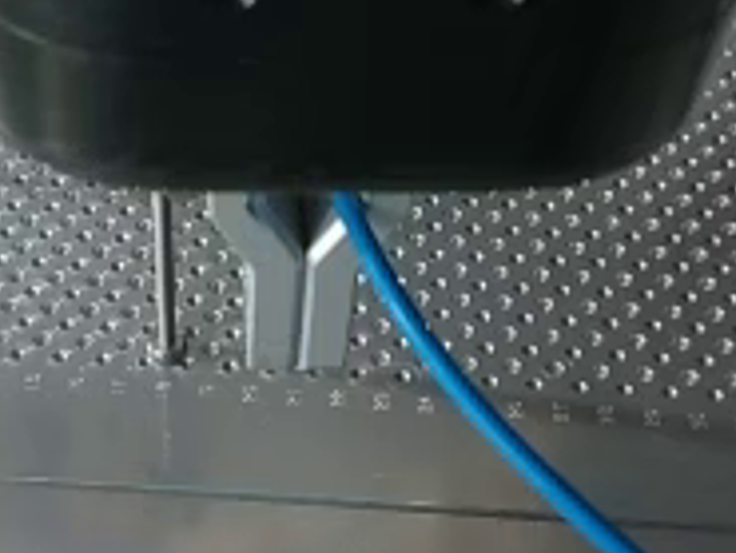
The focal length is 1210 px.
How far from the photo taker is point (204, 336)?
22.55 inches

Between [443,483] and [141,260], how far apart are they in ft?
0.623

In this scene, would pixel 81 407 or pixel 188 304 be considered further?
pixel 188 304

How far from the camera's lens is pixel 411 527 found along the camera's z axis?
1.680ft

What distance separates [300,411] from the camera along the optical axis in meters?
0.547

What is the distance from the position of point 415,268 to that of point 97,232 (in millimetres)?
164

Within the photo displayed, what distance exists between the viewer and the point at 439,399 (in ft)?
1.838

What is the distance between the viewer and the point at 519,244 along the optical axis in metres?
0.636

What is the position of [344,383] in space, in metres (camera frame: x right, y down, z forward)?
(-0.011, 0.050, 0.561)

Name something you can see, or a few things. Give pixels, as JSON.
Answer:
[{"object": "blue cable", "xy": [570, 511]}]

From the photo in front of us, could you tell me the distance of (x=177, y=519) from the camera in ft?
1.646

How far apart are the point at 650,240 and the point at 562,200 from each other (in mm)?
49

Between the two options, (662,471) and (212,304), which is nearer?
(662,471)

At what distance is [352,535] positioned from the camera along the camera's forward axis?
50.7 centimetres

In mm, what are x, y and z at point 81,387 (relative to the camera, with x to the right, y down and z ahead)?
(-131, 51, 543)

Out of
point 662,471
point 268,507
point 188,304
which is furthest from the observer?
point 188,304

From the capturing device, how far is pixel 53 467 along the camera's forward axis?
0.512 metres

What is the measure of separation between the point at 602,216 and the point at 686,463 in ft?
0.509
